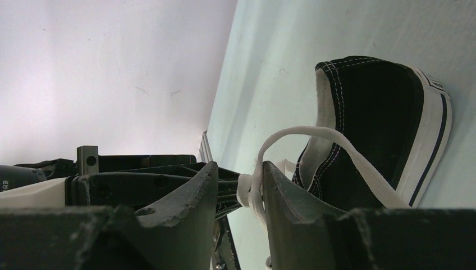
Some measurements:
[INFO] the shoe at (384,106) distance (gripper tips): 8.9 cm
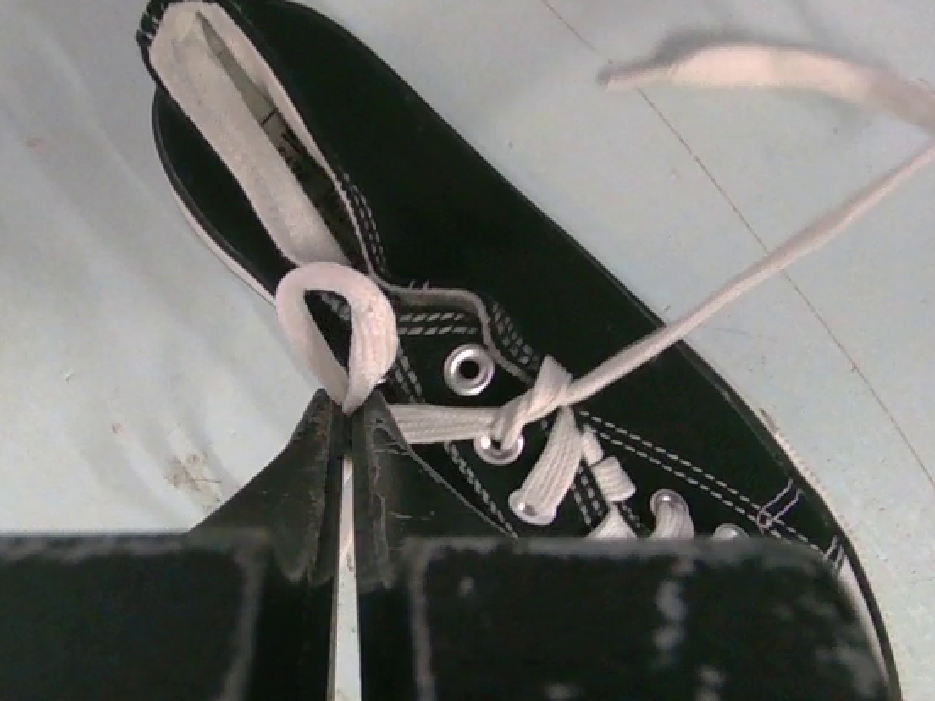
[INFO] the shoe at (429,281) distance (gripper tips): 3.2 cm
